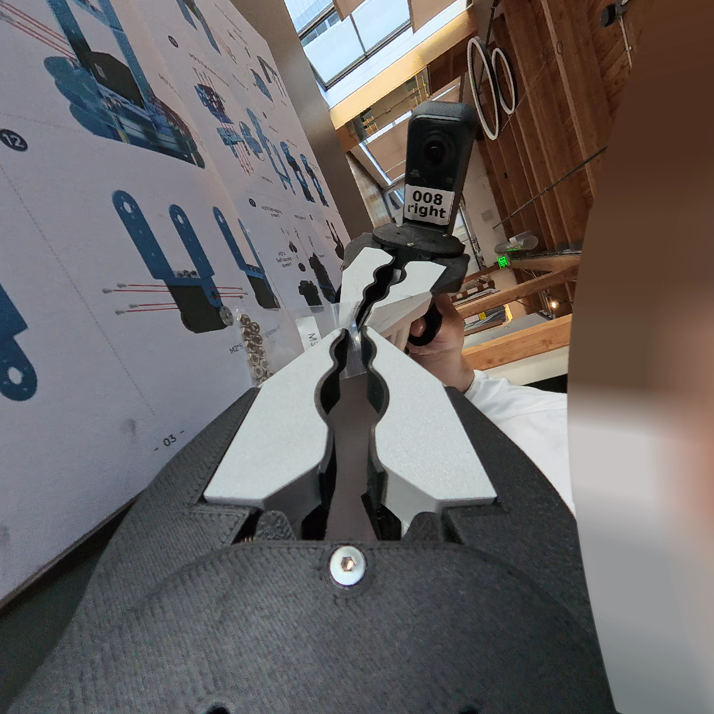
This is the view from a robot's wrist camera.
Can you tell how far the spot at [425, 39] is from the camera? Roughly 4.500 metres from the viewpoint.
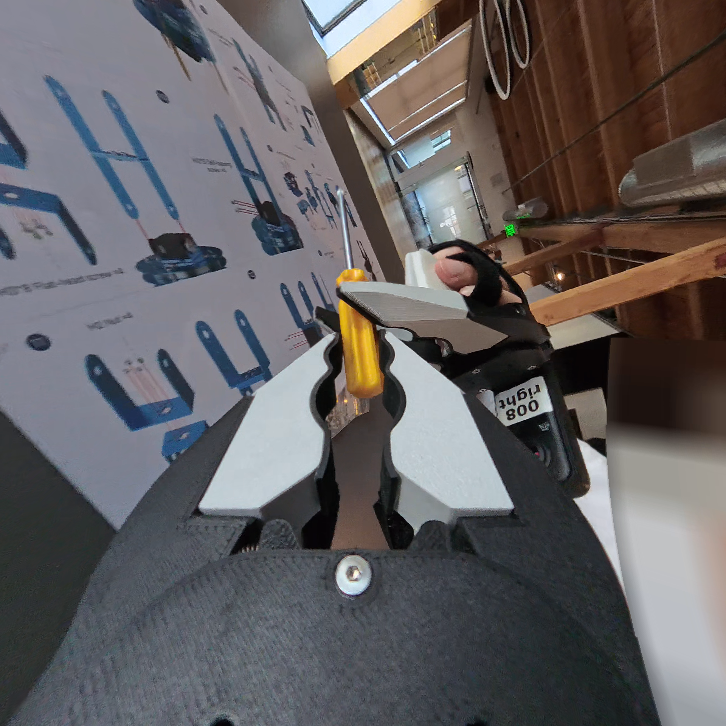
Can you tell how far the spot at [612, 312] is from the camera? Roughly 4.591 metres from the viewpoint.
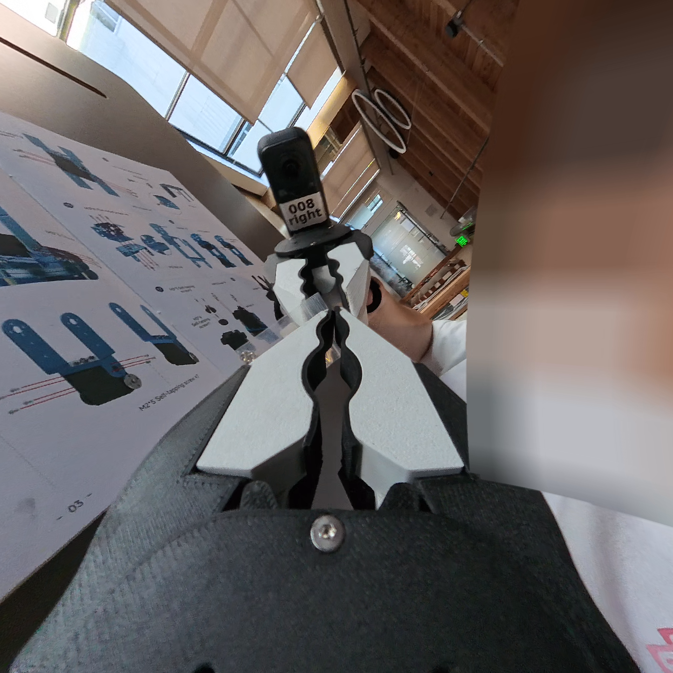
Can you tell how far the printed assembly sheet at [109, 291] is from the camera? Roughly 0.165 metres from the viewpoint.
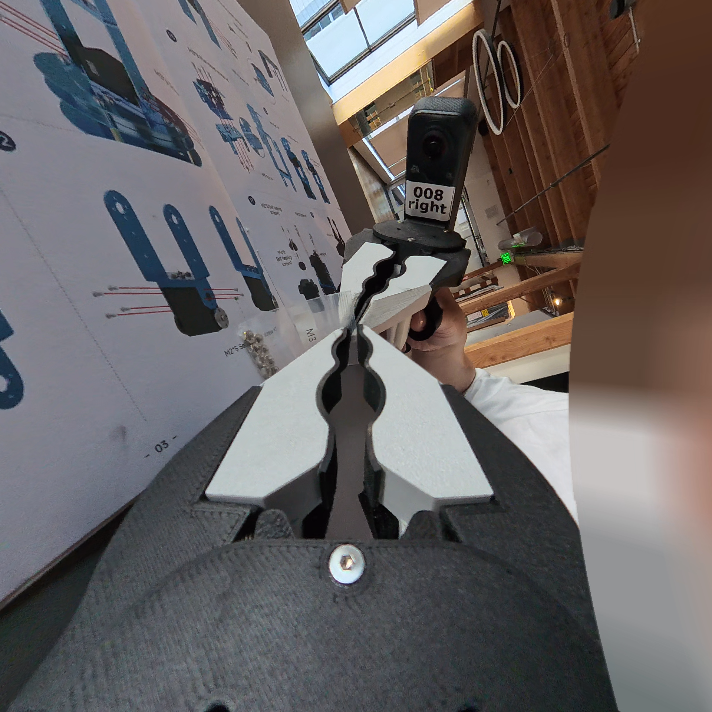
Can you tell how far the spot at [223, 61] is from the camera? Roughly 0.204 metres from the viewpoint.
